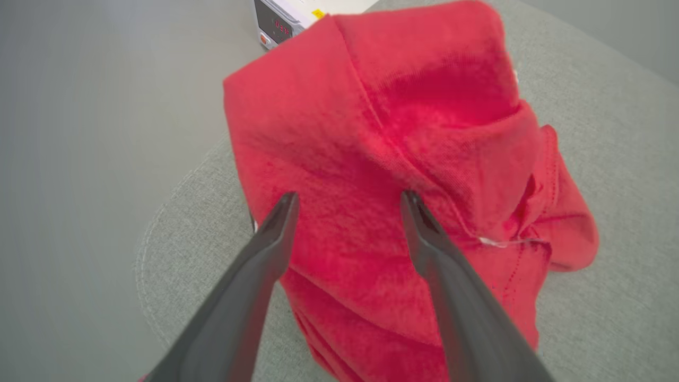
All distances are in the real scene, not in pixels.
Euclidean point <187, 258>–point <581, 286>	250 millimetres
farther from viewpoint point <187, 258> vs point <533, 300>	point <187, 258>
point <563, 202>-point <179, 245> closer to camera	point <563, 202>
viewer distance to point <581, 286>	154 millimetres
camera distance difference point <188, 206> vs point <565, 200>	36 millimetres
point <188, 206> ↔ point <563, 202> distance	240 millimetres
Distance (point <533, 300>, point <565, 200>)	60 millimetres
